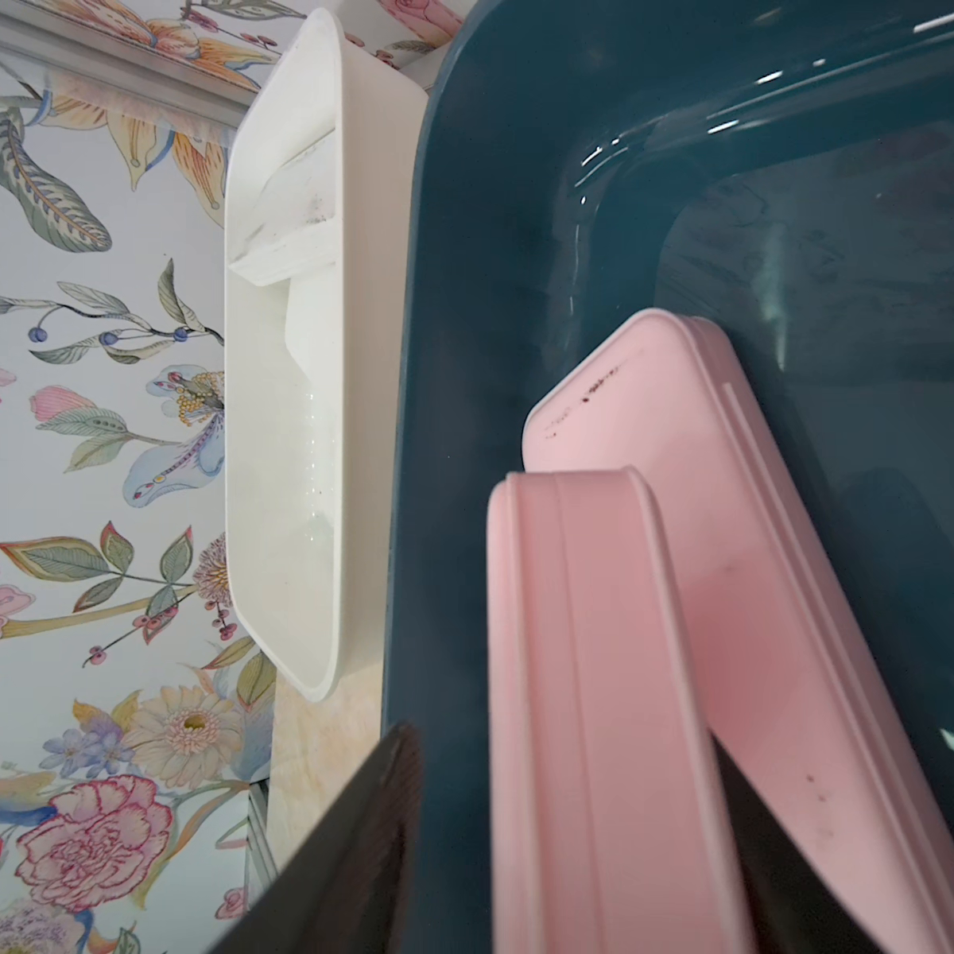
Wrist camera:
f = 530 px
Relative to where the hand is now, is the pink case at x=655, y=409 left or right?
I'm going with right.

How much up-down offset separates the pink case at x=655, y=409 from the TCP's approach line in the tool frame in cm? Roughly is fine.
You need 3 centimeters up.

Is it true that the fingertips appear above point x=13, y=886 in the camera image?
Yes.

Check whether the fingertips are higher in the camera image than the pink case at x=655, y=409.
No.

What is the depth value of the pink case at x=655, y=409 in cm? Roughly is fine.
Close to 16 centimeters.

